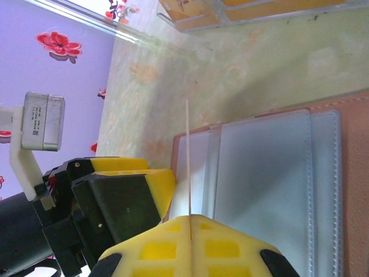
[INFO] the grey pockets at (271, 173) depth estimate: 12 centimeters
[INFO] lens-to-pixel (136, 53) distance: 41 centimeters
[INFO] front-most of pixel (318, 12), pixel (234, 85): Pixel (318, 12)
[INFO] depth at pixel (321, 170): 9 centimeters
